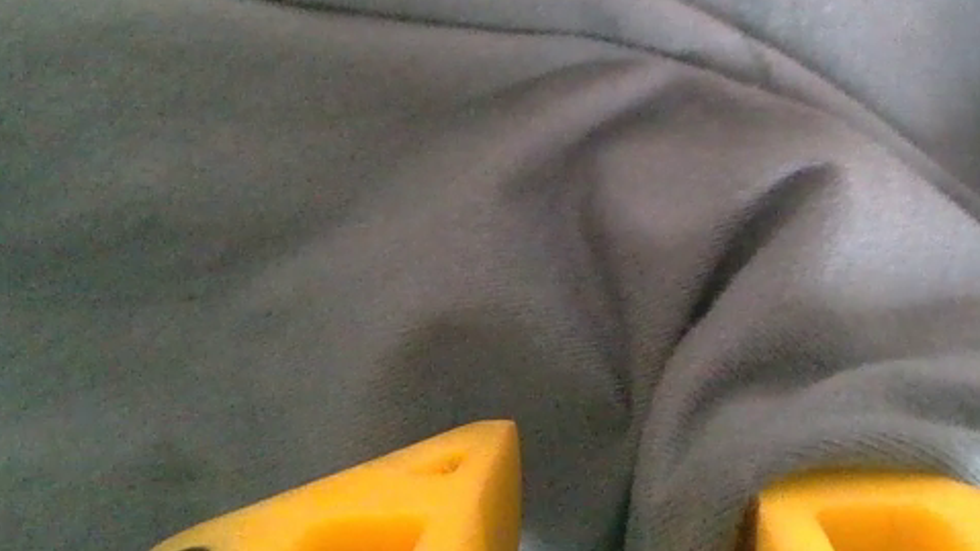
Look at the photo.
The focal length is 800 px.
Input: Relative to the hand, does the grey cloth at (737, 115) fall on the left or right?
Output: right
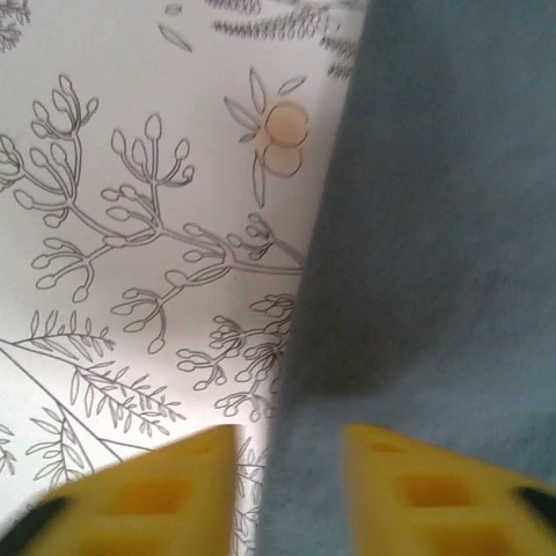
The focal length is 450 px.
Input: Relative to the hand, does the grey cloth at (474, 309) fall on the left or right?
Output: right
